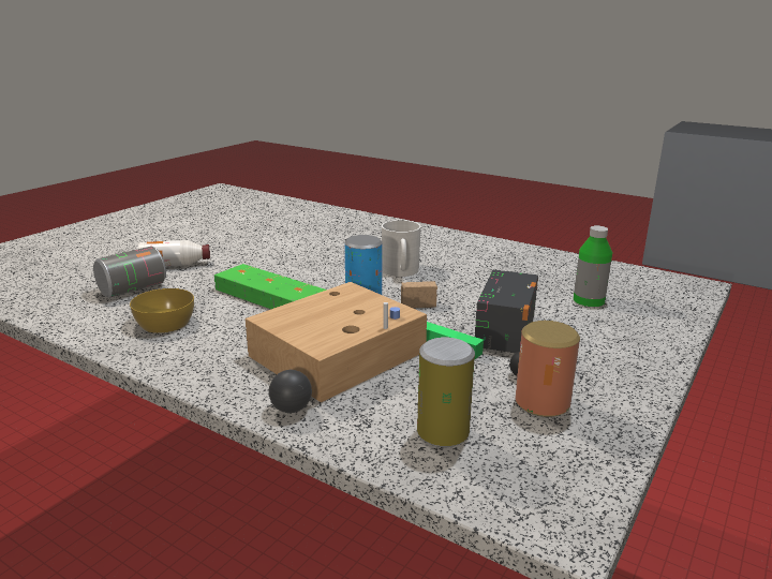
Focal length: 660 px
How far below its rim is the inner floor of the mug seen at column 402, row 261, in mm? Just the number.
86
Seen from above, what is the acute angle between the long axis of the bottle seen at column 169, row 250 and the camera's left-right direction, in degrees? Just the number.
10
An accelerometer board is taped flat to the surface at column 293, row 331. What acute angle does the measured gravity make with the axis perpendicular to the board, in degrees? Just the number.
0
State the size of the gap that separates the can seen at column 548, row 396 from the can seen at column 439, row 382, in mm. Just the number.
88
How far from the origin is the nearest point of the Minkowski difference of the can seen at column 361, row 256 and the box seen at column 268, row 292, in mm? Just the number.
24
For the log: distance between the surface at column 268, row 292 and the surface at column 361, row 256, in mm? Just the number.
181
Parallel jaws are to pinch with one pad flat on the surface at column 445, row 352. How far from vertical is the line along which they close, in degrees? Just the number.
0
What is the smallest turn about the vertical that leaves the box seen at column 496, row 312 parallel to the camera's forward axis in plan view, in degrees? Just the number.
18
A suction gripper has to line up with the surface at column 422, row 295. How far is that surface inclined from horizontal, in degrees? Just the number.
90
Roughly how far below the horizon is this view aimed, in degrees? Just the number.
23
